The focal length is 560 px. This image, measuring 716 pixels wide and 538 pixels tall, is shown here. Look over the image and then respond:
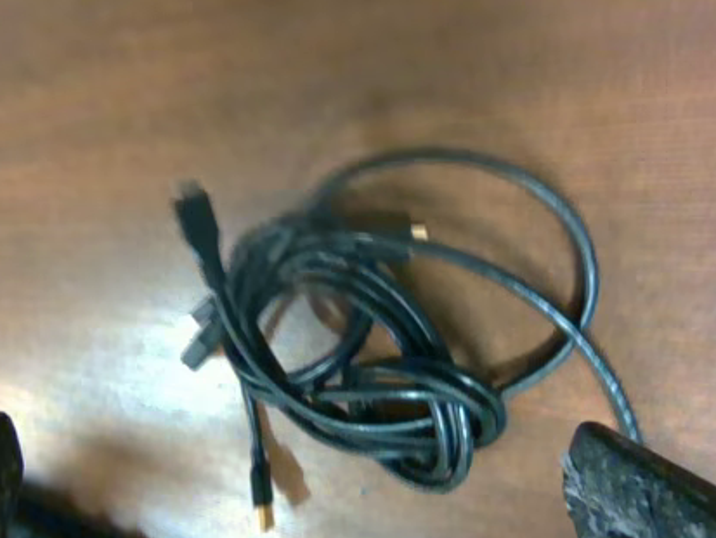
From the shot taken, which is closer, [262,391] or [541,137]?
[541,137]

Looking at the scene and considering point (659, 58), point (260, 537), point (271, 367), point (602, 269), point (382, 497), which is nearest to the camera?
point (659, 58)

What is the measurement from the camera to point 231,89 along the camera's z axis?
0.873ft

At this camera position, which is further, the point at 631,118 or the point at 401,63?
the point at 401,63

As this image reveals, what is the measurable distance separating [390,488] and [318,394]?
0.067 metres

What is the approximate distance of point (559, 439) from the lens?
0.732ft

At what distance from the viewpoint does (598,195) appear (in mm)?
200

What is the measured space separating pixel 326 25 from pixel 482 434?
0.178 m

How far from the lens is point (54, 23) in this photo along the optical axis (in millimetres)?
323

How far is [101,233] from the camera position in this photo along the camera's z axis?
0.337 metres

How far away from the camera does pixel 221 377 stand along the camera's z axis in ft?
1.009

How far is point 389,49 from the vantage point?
22.4 centimetres

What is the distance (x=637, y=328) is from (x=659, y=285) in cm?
1.7

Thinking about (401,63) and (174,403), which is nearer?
(401,63)

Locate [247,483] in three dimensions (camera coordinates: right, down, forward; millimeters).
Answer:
(-62, 120, 313)

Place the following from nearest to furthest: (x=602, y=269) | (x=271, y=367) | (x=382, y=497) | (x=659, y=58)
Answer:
(x=659, y=58) < (x=602, y=269) < (x=271, y=367) < (x=382, y=497)

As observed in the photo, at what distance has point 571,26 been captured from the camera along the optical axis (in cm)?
19.3

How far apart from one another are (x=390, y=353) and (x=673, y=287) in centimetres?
10.8

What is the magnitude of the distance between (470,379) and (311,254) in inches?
3.12

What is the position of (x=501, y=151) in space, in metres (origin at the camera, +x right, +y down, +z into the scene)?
(0.052, -0.043, 0.212)

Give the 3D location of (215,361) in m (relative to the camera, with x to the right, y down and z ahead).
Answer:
(-0.079, 0.051, 0.308)

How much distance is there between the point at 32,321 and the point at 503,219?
351 mm

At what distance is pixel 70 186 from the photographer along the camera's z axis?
34.3 cm
